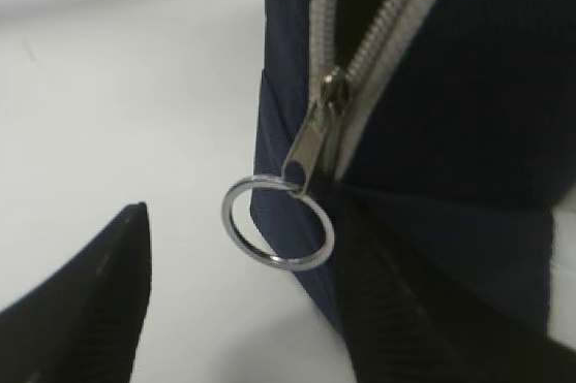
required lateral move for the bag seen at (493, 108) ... right
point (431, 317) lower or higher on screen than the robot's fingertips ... lower
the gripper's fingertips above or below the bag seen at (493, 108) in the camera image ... below
